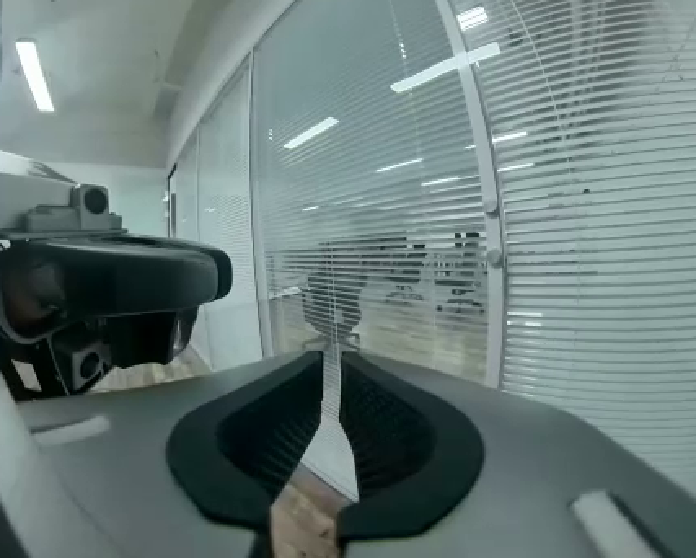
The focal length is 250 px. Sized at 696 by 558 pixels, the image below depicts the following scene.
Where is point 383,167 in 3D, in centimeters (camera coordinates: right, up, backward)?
(8.9, 26.8, -55.0)

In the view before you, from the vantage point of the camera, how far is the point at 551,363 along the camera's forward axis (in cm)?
38.0

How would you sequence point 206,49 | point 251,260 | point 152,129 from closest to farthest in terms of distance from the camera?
1. point 251,260
2. point 206,49
3. point 152,129

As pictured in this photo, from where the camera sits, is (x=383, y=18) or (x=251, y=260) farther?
(x=251, y=260)

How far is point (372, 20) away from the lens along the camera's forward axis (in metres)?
0.468

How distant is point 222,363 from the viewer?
1453 mm

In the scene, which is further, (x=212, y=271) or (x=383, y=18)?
(x=383, y=18)

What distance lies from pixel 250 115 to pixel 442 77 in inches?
36.13

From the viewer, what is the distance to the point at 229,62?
43.73 inches

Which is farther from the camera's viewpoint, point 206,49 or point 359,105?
point 206,49

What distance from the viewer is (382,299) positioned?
60.3cm

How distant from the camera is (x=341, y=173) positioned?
0.639m

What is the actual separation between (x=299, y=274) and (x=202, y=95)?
1.920 meters

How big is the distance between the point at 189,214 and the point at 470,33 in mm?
2233

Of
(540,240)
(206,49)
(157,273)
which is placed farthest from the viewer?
(206,49)

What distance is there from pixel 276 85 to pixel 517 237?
102.1 centimetres

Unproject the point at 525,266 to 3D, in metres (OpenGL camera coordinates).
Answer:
(0.328, 0.014, -0.402)

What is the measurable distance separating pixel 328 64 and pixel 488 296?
31.63 inches

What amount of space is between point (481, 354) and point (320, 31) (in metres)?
1.080

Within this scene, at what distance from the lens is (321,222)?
28.28 inches

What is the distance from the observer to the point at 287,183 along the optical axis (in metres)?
0.812

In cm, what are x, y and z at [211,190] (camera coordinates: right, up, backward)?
(-88.5, 55.3, -137.6)

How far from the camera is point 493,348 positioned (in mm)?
449
